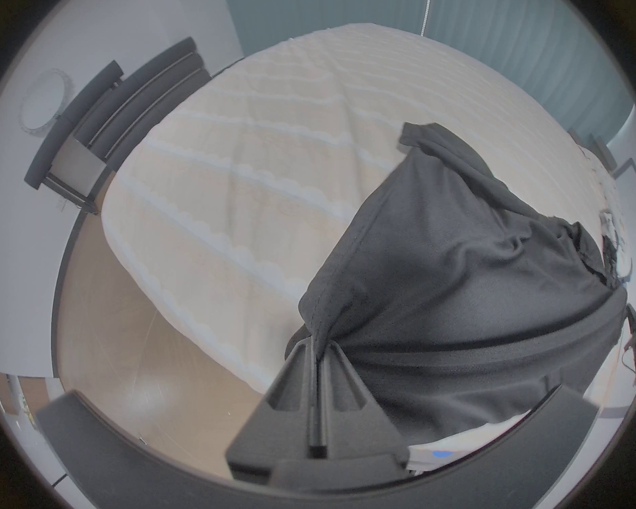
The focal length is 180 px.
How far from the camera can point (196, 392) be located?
0.457 metres

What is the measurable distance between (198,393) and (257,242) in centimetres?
70.8

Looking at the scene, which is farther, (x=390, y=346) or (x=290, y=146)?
(x=290, y=146)

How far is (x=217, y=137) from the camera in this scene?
181mm

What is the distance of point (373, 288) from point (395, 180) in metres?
0.099

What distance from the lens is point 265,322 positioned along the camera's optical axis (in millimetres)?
126

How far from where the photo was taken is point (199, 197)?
157mm

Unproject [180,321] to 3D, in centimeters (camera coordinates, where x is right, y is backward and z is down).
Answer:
(-12.8, -13.2, 6.3)

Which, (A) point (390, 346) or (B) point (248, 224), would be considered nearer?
(A) point (390, 346)

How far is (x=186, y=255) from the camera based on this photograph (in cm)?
14.3

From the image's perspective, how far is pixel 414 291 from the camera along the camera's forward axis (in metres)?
0.121

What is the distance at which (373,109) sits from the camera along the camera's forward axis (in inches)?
7.10

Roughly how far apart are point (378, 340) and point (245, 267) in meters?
0.115

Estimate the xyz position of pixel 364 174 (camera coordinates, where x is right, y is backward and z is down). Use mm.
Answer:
(44, -154, -75)

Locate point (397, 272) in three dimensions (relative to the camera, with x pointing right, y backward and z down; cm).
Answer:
(6.0, -12.6, 1.3)

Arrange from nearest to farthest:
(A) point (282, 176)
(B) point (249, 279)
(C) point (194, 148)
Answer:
(B) point (249, 279) → (A) point (282, 176) → (C) point (194, 148)

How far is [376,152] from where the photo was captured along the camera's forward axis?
0.161 m

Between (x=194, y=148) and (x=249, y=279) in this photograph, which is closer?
(x=249, y=279)

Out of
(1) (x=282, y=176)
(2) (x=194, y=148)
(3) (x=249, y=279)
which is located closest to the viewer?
(3) (x=249, y=279)

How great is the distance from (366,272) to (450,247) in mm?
75

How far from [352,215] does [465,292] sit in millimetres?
112

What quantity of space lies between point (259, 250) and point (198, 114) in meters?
0.278

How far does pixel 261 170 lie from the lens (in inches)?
6.32
